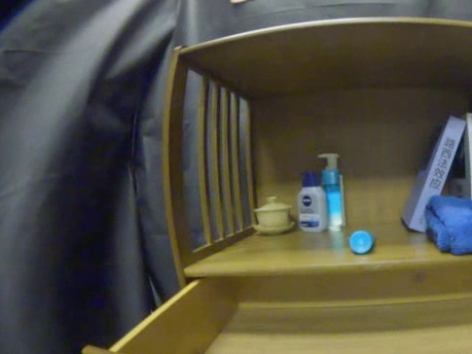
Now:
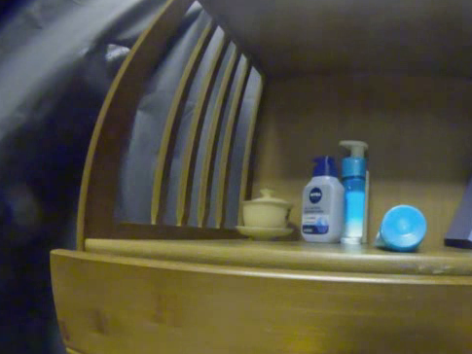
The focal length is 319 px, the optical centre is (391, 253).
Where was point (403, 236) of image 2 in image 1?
[360, 247]
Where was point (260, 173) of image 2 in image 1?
[261, 180]
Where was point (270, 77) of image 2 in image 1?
[253, 100]
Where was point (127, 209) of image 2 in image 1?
[156, 217]
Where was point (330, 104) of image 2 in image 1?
[306, 120]
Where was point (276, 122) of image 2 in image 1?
[265, 137]
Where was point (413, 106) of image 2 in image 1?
[371, 117]
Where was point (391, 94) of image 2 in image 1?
[353, 108]
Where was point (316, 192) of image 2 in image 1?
[307, 198]
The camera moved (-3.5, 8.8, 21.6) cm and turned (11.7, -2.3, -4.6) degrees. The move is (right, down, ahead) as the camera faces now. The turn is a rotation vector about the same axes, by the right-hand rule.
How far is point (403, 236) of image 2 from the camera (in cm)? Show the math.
Same point in image 1: (360, 247)
Lens distortion: small
With the camera's turn undone = (360, 247) rotated by (-11.7, 2.3, 4.6) degrees = (370, 311)
Shift in y = 311 - 236 = 75 px
Pixels from centre = 311 - 253 = 58 px
Depth = (focal length · move down - pixels from centre · move ahead) / shift = (319 · 8.8 - 58 · 21.6) / 75 = (2807.2 - 1252.8) / 75 = 1554.4 / 75 = 20.7 cm
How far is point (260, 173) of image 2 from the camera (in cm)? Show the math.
Same point in image 1: (261, 180)
Lens distortion: too large to triangulate
Depth ≈ 51.7 cm
